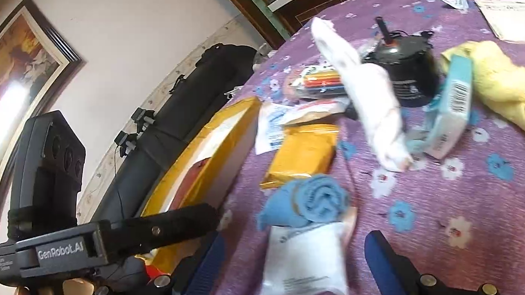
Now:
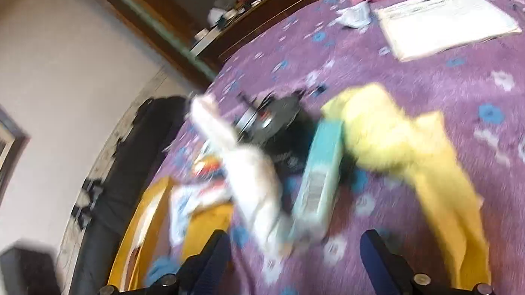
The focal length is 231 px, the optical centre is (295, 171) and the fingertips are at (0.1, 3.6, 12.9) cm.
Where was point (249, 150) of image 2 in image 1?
[378, 67]
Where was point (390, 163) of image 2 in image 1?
[510, 99]
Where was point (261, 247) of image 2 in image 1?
[380, 157]
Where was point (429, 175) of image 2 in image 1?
out of view
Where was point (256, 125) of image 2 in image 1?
[381, 51]
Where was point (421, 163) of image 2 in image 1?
out of view
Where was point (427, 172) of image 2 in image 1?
out of view
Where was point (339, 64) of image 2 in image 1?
[447, 30]
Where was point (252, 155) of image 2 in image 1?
[381, 71]
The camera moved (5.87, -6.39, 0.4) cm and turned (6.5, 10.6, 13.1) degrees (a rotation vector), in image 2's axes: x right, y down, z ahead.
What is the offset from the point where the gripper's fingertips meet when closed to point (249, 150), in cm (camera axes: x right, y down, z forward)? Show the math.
Match in image 1: (378, 67)
Lens distortion: too large to triangulate
Estimated depth ≈ 19.8 cm
Right of the camera = (x − centre x) × depth / focal length = (249 − 295) × 19.8 / 231 = -3.9 cm
Down from the camera = (y − centre y) × depth / focal length = (150 − 171) × 19.8 / 231 = -1.8 cm
Offset = (right, down, depth) − fingertips = (-3.9, -1.8, 19.8) − (0.1, 3.6, 12.9) = (-4.0, -5.4, 6.9) cm
Between the fingers? no
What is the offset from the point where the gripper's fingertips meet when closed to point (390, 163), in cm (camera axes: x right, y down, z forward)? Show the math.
Match in image 1: (510, 99)
Lens distortion: too large to triangulate
Estimated depth ≈ 12.3 cm
Right of the camera ≈ 5.4 cm
Down from the camera ≈ -0.5 cm
Offset = (right, down, depth) − fingertips = (5.4, -0.5, 12.3) − (0.1, 3.6, 12.9) = (5.3, -4.1, -0.6) cm
Between the fingers? no
